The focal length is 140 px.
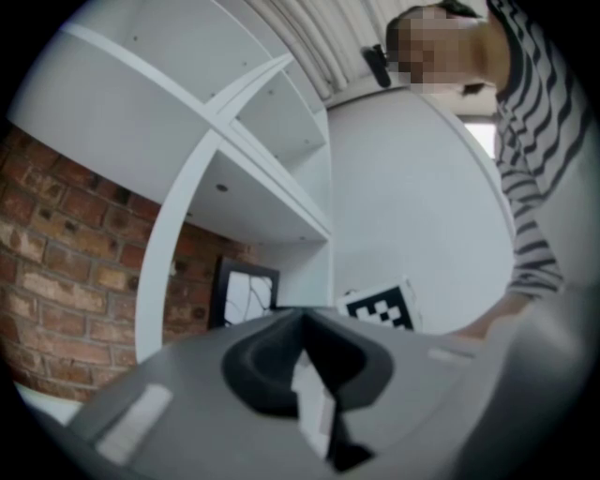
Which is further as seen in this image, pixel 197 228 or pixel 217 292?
pixel 197 228

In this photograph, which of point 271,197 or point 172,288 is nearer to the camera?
point 271,197

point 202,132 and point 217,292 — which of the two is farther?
point 217,292

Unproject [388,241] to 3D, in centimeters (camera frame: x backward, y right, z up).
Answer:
(-59.5, 40.4, -0.8)

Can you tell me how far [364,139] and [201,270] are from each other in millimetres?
1301

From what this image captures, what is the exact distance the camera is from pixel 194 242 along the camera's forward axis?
321 mm

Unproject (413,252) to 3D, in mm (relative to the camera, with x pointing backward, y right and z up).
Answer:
(-531, 500, -58)

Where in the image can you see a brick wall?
(56, 281)

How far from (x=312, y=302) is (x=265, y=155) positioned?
10.58 inches

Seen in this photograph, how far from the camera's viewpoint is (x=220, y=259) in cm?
15.2

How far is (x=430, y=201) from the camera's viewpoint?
0.574 metres

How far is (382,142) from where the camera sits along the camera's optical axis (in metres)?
0.841

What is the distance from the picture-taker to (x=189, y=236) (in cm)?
31.0

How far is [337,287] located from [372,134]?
1.180 meters

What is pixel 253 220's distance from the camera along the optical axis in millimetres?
230

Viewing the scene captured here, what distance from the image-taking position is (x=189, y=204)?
181 millimetres

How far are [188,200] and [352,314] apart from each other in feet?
0.514

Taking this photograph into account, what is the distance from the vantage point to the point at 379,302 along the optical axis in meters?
0.107
